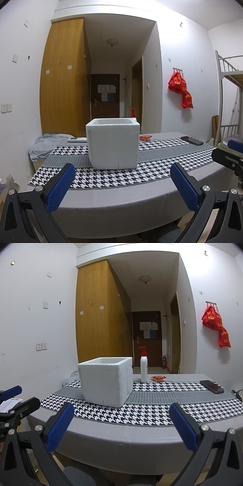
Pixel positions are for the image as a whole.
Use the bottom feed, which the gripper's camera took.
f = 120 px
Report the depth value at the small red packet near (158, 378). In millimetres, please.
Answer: Its depth is about 636 millimetres.
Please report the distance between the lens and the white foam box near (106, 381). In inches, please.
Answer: About 15 inches.
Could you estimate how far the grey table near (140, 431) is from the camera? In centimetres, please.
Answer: Somewhere near 27 centimetres.
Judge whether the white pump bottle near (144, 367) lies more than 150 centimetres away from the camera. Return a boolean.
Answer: False
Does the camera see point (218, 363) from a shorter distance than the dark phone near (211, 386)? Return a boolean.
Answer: False
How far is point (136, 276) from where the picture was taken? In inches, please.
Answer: Close to 83 inches.
